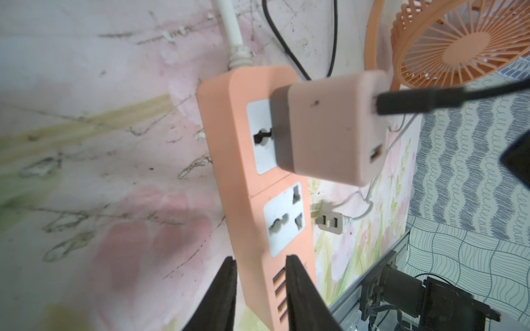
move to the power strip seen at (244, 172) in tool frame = 8 mm to the left / 44 mm up / 14 mm forward.
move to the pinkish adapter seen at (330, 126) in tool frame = 26 mm to the right / 67 mm up / 7 mm forward.
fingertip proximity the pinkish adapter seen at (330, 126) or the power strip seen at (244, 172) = The power strip.
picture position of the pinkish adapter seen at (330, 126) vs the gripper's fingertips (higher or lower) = Higher.
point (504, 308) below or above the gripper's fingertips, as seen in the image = Below.
